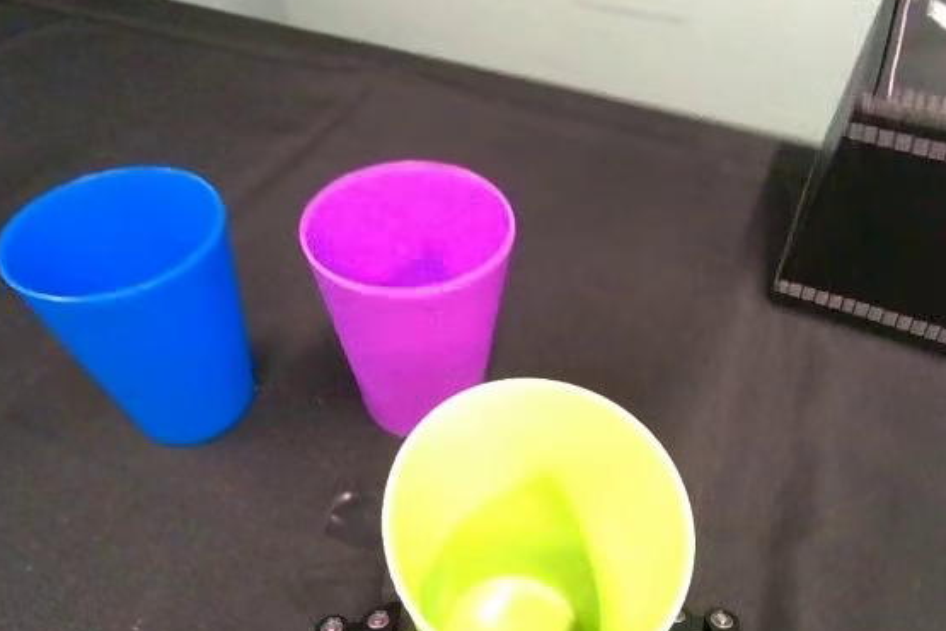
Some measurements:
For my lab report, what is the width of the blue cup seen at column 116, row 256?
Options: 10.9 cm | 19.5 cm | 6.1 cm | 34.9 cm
6.1 cm
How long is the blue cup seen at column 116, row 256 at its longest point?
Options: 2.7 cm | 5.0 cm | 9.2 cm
9.2 cm
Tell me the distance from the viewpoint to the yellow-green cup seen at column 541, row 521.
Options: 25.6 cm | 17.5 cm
17.5 cm
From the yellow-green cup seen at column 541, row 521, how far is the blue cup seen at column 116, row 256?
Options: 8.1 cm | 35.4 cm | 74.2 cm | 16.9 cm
16.9 cm
